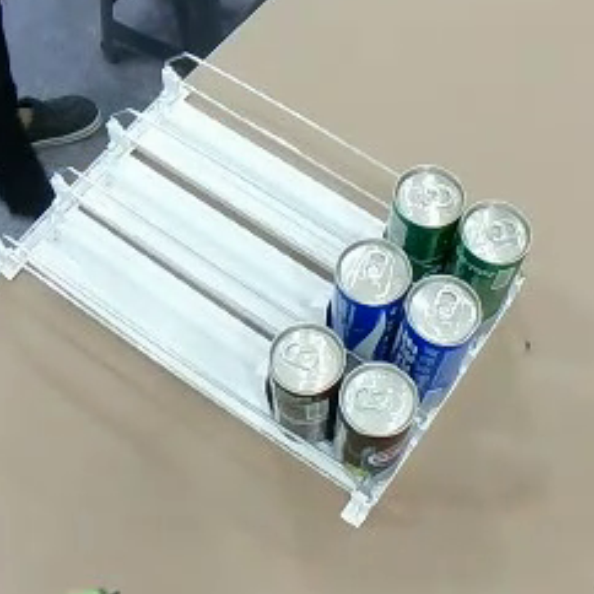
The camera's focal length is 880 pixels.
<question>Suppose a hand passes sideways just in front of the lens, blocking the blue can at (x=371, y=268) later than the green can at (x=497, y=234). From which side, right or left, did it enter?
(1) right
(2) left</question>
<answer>1</answer>
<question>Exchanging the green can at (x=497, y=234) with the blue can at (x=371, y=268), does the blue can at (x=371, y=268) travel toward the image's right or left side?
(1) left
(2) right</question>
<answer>2</answer>
